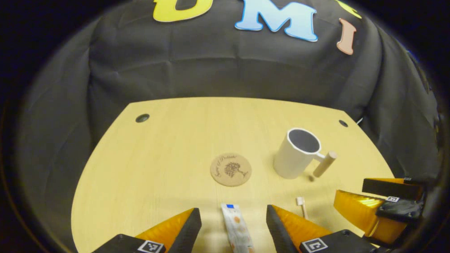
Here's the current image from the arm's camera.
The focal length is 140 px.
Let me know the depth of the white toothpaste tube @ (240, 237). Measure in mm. About 213 mm.
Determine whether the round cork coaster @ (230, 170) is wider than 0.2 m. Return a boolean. false
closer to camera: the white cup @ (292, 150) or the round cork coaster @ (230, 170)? The white cup is nearer the lens.
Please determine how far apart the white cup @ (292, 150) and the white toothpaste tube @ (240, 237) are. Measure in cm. 21.9 cm
